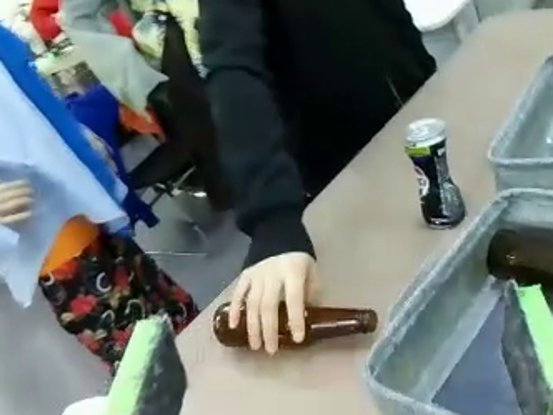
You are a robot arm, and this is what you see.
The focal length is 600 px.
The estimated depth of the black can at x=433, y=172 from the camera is 70.3 cm.
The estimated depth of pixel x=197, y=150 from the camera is 154.3 cm.
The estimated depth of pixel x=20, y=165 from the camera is 92.1 cm.
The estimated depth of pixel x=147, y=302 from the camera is 117.4 cm.
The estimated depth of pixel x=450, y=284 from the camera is 57.8 cm.
